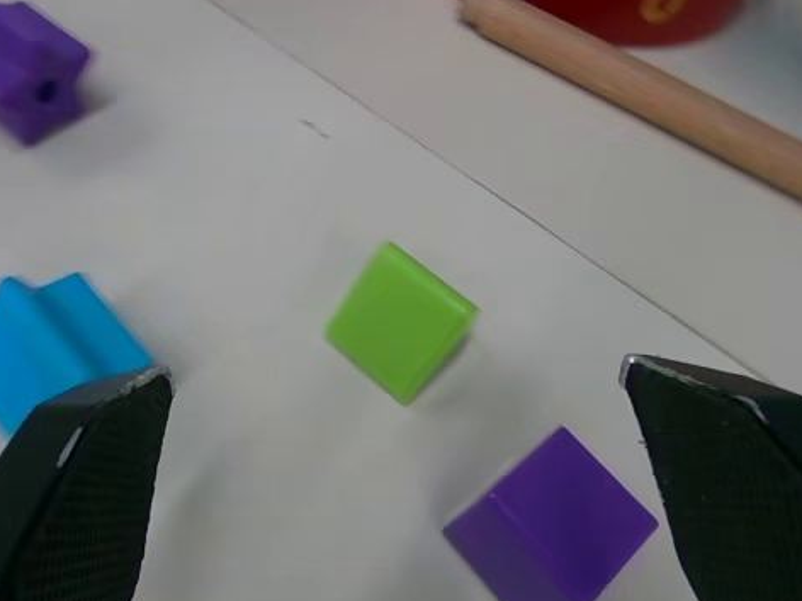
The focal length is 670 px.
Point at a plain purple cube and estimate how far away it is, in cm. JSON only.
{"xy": [551, 523], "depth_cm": 12.8}
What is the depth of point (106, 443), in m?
0.076
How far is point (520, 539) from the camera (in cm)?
12.8
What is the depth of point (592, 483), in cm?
13.3
